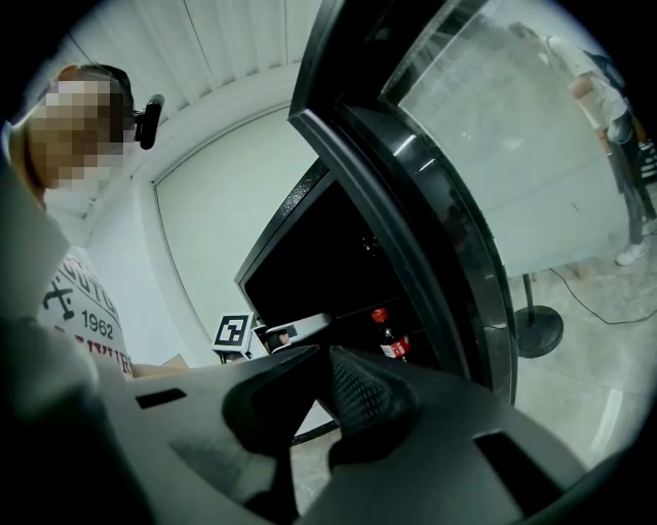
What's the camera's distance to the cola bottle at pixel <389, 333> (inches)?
10.3 in.
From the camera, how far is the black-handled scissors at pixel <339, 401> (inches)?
I can't find the black-handled scissors in this picture.
